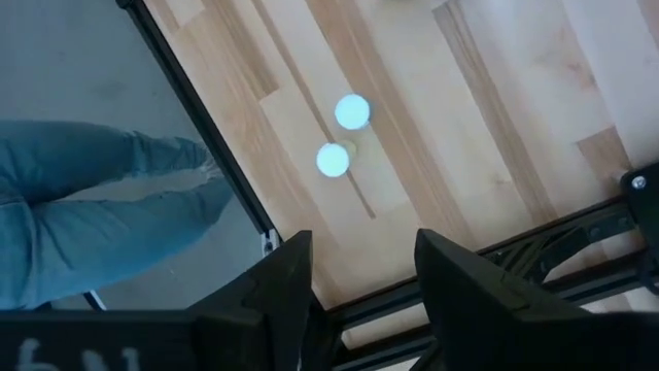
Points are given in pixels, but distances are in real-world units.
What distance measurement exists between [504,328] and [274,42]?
31.8cm

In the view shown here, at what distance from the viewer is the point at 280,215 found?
36.2 cm

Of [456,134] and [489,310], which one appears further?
[456,134]

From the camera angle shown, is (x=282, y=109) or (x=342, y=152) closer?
(x=342, y=152)

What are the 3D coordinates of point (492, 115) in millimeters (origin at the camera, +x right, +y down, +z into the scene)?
(142, -63, 292)

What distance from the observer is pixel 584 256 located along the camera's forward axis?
0.300 meters

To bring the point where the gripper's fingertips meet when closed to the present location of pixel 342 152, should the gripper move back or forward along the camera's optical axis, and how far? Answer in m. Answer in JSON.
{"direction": "forward", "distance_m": 0.156}

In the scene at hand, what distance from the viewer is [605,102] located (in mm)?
271

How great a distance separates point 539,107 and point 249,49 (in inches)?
10.62

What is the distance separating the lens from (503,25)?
10.76 inches

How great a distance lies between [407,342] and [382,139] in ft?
0.693

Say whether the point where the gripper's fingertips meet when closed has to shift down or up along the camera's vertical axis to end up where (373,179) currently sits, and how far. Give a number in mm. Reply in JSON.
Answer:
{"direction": "up", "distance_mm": 26}

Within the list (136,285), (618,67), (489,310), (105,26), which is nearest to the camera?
(489,310)

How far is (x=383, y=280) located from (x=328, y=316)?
0.075m

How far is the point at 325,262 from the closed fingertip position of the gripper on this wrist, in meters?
0.263

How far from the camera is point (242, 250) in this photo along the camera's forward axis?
4.343 ft

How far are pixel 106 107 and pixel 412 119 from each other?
1.413 metres

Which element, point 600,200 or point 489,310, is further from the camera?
point 600,200

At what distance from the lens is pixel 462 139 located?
30.2 cm

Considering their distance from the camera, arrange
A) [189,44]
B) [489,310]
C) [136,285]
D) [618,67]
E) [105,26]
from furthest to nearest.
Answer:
[136,285]
[105,26]
[189,44]
[618,67]
[489,310]

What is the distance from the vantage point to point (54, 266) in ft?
1.778

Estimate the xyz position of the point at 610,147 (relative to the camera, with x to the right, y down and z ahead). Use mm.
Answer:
(235, -34, 278)

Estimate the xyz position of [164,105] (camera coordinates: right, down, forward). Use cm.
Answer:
(-63.5, -31.0, 125.1)

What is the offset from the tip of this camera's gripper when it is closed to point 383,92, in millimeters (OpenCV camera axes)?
(37, -107, 198)

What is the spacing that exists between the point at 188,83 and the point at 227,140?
0.232ft

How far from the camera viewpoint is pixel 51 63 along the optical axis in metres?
1.310

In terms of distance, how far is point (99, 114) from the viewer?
1.319 metres
